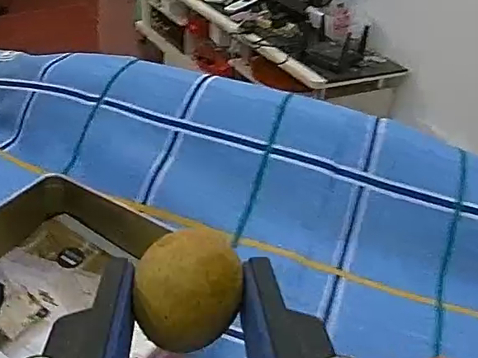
[INFO] the small yellow-brown round fruit located at (188, 276) width estimate: 0.024 meters.
[INFO] the blue checked cloth depth value: 0.347 meters.
